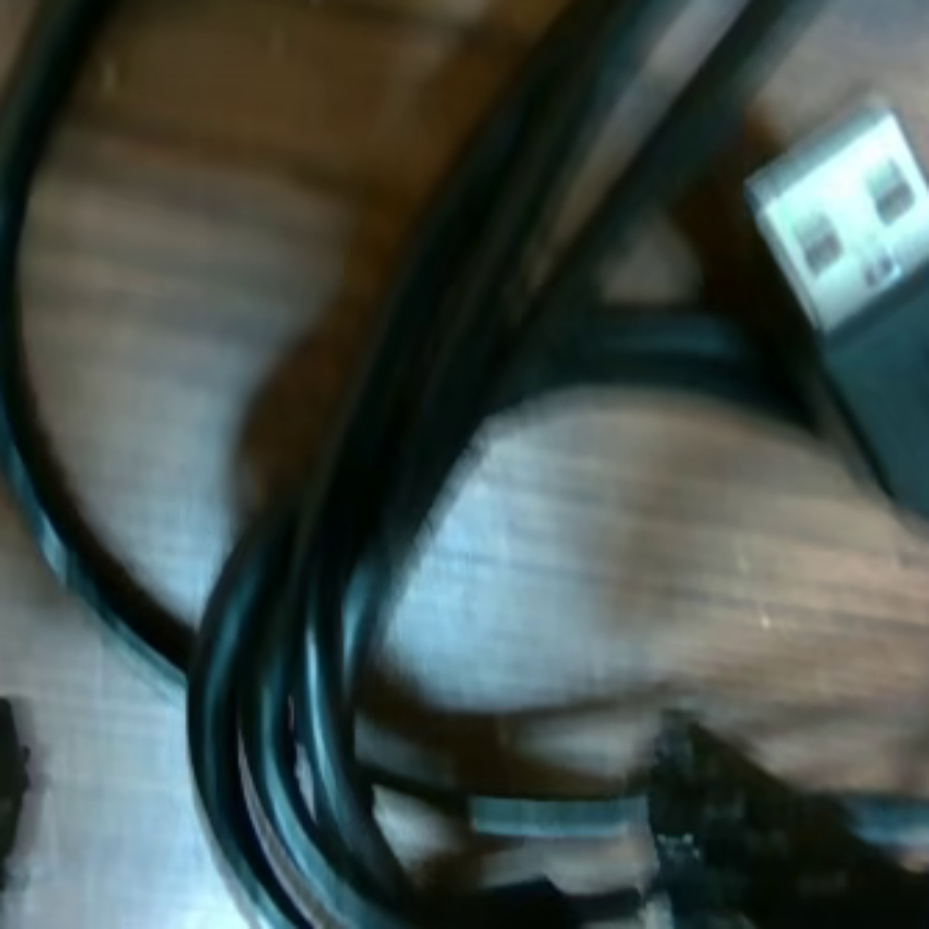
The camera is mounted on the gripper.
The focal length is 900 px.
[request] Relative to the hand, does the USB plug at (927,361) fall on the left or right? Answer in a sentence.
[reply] Relative to the gripper, the USB plug at (927,361) is on the right.
